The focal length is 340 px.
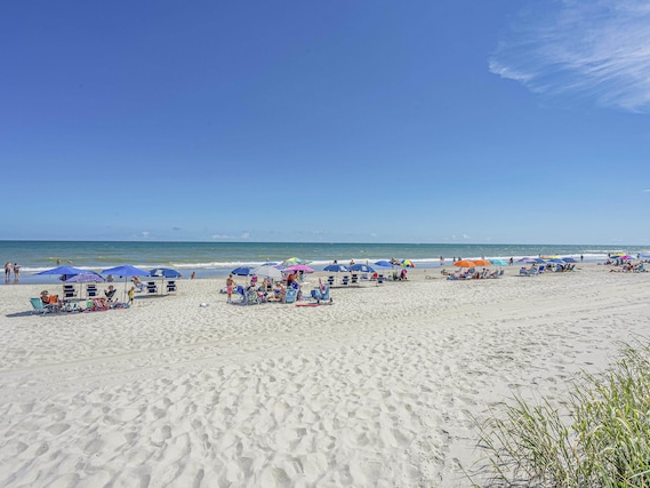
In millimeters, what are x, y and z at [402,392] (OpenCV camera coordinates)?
(1162, 2222, 5092)

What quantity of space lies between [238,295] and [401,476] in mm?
13811

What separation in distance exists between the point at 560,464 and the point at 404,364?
3.75m

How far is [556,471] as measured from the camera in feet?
8.79

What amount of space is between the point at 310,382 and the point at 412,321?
5291 mm

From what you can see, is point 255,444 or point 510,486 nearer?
point 510,486

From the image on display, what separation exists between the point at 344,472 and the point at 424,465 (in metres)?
0.81

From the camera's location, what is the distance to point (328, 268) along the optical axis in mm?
18248

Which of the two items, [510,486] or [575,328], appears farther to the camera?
[575,328]

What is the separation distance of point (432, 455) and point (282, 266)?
45.6ft

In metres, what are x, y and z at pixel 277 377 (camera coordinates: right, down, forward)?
(-0.80, 2.25, 5.77)

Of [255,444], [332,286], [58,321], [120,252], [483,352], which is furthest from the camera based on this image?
[120,252]

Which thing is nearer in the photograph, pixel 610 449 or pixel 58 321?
pixel 610 449

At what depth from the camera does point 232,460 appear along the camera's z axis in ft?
11.9

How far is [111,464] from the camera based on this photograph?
3.60 meters

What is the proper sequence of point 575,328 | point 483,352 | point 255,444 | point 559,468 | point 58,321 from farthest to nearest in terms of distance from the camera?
point 58,321 > point 575,328 > point 483,352 > point 255,444 > point 559,468

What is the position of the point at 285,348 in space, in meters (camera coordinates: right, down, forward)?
(-0.87, 2.30, 7.57)

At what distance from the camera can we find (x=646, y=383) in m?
2.98

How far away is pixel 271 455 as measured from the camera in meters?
3.67

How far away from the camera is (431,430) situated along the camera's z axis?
4.06 metres

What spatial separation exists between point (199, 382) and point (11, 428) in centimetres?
226

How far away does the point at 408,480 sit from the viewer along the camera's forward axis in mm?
3258

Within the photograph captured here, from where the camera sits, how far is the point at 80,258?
4500 centimetres
